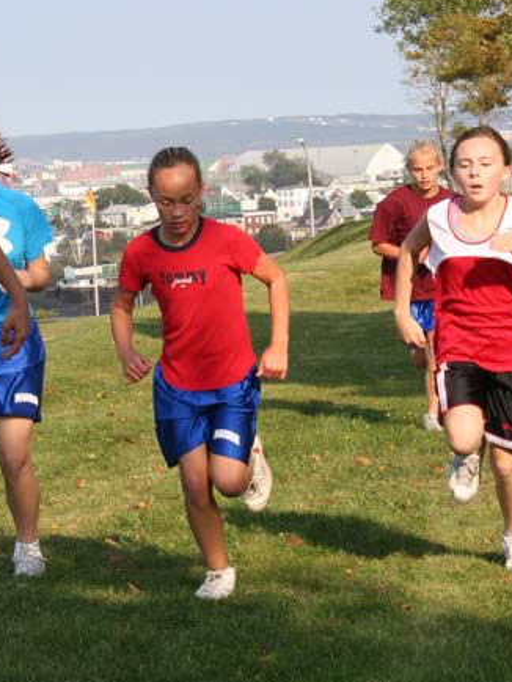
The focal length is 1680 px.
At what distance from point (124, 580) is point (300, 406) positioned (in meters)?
7.44

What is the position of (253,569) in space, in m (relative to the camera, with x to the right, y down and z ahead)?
(-0.01, 1.20, 8.81)

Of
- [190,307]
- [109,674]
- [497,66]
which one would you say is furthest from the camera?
[497,66]

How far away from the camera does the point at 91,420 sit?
1619cm

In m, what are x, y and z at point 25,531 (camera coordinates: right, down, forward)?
(-1.24, 1.03, 9.04)

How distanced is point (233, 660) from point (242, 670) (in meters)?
0.16

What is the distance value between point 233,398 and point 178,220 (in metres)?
0.90

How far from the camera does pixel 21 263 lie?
28.6 ft

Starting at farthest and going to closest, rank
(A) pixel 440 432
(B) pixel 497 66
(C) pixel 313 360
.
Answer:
(B) pixel 497 66 > (C) pixel 313 360 > (A) pixel 440 432

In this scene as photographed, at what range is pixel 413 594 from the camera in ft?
26.5

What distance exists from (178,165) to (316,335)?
16546 millimetres

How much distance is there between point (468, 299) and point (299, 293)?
24.1m

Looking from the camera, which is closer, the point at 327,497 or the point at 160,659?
the point at 160,659

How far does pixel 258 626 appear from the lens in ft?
24.8

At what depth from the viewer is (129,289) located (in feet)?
27.2

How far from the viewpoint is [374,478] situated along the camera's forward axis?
11.7 meters

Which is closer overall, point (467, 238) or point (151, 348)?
point (467, 238)

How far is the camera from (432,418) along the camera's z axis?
13.8 meters

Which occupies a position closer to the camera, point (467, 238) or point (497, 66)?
point (467, 238)

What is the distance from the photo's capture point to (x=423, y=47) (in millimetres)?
65523

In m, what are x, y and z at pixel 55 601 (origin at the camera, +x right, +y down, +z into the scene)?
(-0.99, 1.28, 8.27)

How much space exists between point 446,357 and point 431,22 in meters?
62.5

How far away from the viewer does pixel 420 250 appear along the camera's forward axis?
8.75 metres
